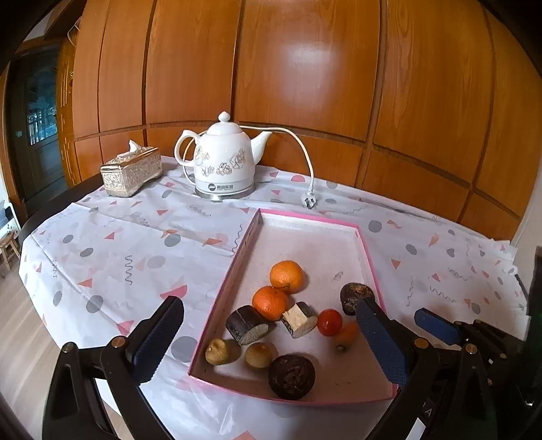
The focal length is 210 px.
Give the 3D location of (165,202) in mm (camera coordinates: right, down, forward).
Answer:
(-237, -76, 432)

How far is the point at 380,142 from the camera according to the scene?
44.7cm

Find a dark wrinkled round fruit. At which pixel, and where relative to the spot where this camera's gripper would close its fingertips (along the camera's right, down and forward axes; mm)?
(292, 376), offset (20, 84, 16)

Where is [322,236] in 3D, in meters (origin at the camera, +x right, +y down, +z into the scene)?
(0.094, 0.000, 0.362)

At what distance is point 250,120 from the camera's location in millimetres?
515

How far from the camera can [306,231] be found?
0.370 meters

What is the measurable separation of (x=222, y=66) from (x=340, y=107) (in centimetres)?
35.1

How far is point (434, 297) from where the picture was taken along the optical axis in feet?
0.868

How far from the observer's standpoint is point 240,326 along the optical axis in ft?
0.580

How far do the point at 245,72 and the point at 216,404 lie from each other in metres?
0.667

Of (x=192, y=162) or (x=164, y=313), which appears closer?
(x=164, y=313)

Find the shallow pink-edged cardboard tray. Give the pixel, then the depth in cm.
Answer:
(236, 264), 27.0 cm

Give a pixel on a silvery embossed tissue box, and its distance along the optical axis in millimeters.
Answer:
[132,171], 444 millimeters

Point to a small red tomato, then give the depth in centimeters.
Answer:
(329, 322), 19.7 centimeters

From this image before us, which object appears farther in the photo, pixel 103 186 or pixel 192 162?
pixel 103 186

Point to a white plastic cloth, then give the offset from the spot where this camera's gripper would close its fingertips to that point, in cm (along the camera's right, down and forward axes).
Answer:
(135, 244), offset (-23.3, -2.0, 17.9)

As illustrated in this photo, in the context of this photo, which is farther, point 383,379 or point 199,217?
point 199,217

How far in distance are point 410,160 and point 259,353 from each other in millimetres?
572

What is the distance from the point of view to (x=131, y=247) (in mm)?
301

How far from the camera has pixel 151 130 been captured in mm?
603

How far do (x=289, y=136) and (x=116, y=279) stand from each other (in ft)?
1.669

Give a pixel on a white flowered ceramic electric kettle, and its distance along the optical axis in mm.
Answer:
(224, 158), 408 mm

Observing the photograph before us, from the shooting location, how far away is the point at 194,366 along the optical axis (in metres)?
0.145
